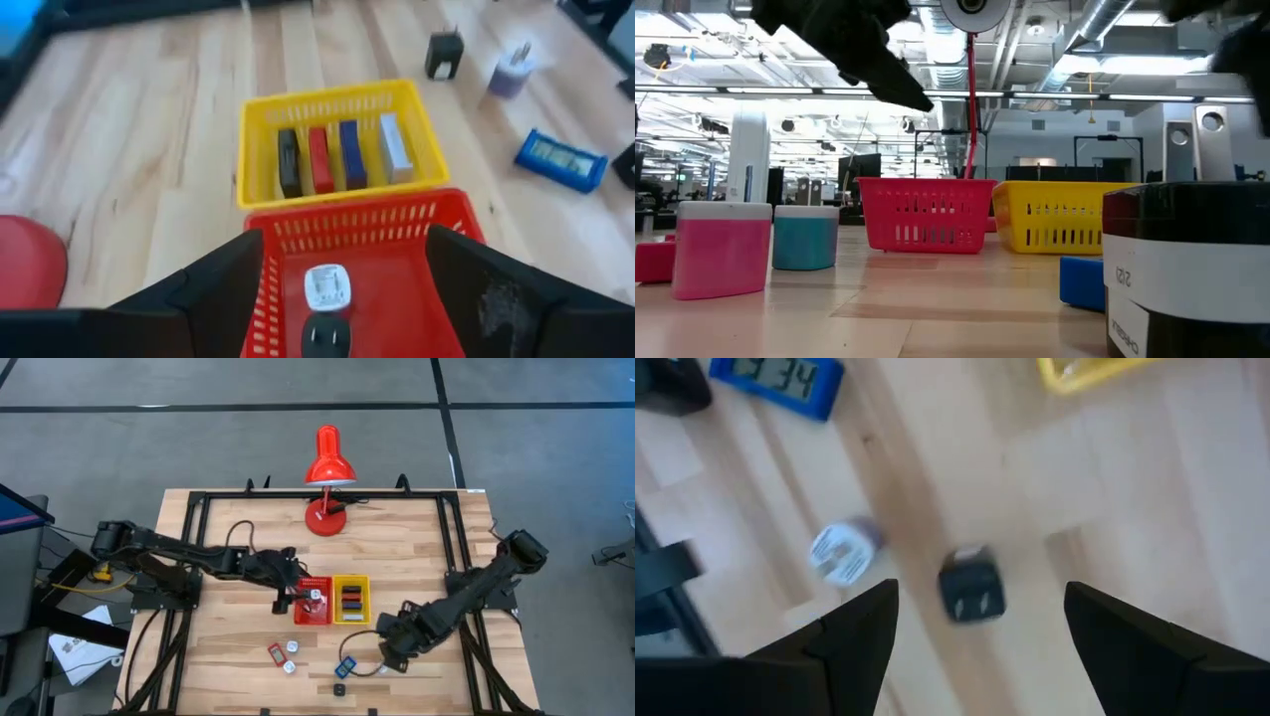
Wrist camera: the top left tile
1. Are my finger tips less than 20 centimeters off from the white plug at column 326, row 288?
yes
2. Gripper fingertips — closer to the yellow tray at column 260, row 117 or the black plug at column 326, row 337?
the black plug
